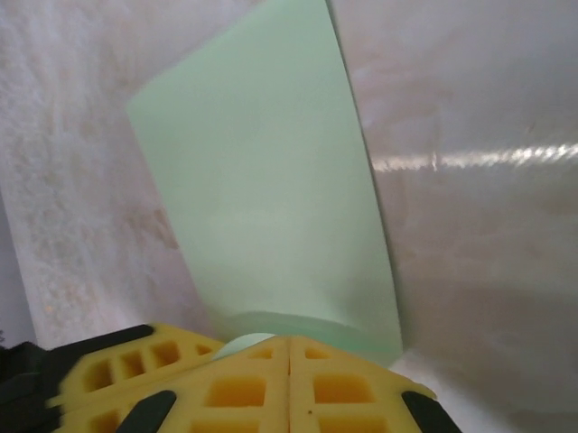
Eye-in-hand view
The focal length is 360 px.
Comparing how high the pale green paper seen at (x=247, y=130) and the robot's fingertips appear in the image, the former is higher.
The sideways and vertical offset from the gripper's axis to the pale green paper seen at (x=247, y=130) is 0.014 metres left and 0.048 metres up.
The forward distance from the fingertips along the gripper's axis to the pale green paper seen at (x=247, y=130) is 0.053 metres.
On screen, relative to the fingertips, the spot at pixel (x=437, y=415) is lower.
